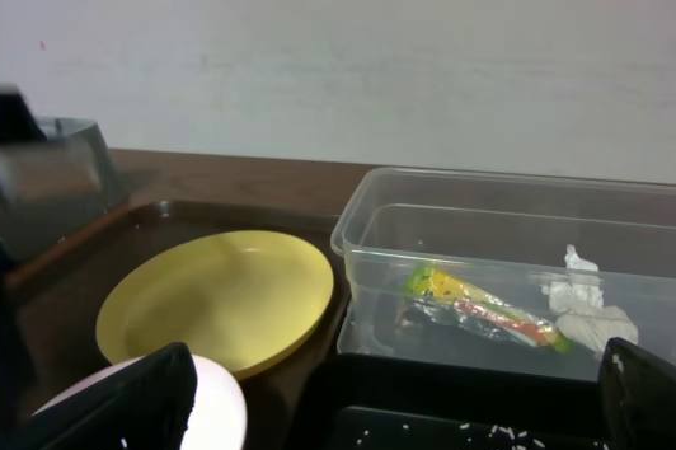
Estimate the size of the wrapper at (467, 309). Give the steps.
Actual size ≈ 10.5 cm
Edge pixels: (407, 281), (546, 346)
Apparent size = √((546 − 407)² + (346 − 281)²) = 153 px
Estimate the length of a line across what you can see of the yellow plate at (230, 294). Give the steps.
Actual size ≈ 17.9 cm
Edge pixels: (116, 288), (322, 313)
Apparent size = √((322 − 116)² + (313 − 288)²) = 208 px
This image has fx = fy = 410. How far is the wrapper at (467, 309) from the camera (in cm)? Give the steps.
Distance = focal length × actual size ÷ apparent size = 410 × 10.5 ÷ 153 = 28.1 cm
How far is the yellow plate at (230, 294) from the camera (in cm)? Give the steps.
Distance = focal length × actual size ÷ apparent size = 410 × 17.9 ÷ 208 = 35.3 cm
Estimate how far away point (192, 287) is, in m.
0.372
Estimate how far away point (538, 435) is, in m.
0.250
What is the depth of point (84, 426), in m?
0.066
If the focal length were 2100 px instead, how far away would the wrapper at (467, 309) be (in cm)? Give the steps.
Distance = focal length × actual size ÷ apparent size = 2100 × 10.5 ÷ 153 = 144.1 cm
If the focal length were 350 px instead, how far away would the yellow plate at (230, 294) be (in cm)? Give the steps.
Distance = focal length × actual size ÷ apparent size = 350 × 17.9 ÷ 208 = 30.1 cm
